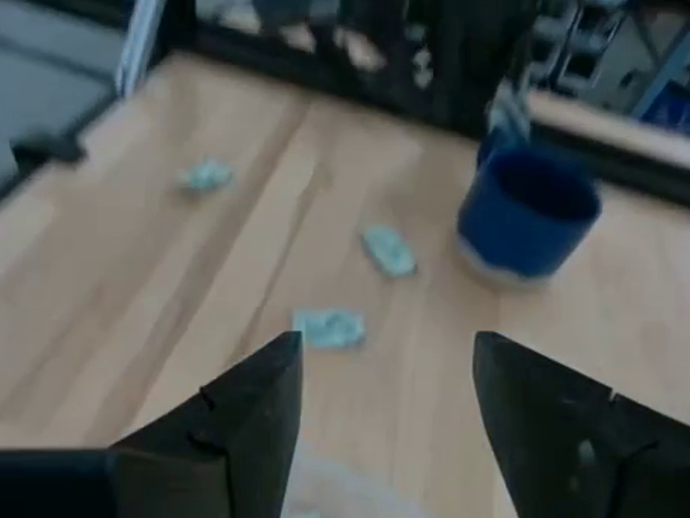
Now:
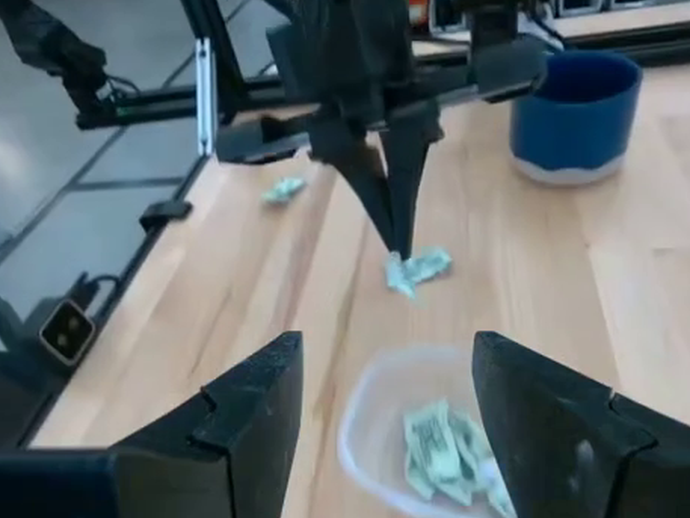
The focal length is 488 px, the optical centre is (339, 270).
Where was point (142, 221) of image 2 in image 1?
[16, 149]
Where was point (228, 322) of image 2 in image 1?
[90, 329]
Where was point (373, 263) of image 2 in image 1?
[279, 306]
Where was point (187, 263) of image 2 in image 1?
[59, 230]
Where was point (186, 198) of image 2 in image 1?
[82, 141]
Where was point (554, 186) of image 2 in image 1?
[486, 281]
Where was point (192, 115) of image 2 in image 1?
[118, 32]
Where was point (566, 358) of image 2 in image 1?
[451, 486]
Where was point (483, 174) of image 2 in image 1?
[420, 238]
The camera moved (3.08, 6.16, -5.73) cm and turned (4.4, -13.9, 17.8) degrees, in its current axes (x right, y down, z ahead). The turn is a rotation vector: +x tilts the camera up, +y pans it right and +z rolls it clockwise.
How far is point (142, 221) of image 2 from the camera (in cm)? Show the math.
Match in image 1: (16, 149)
Lens distortion: small
Corrected for the turn = (16, 149) rotated by (-4.4, 13.9, -17.8) degrees = (153, 274)
Shift in y = 274 − 221 = 53 px
Pixels from centre = 274 − 270 = 4 px
Depth = (focal length × move down − pixels from centre × move ahead) / shift = (488 × 6.16 − 4 × (-5.73)) / 53 = (3006.08 − (-22.92)) / 53 = 3029 / 53 = 57.2 cm
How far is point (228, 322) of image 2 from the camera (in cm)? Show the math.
Match in image 1: (90, 329)
Lens distortion: small
Corrected for the turn = (90, 329) rotated by (-4.4, 13.9, -17.8) degrees = (253, 412)
Shift in y = 412 − 322 = 90 px
Pixels from centre = 412 − 270 = 142 px
Depth = (focal length × move down − pixels from centre × move ahead) / shift = (488 × 6.16 − 142 × (-5.73)) / 90 = (3006.08 − (-813.66)) / 90 = 3819.74 / 90 = 42.4 cm
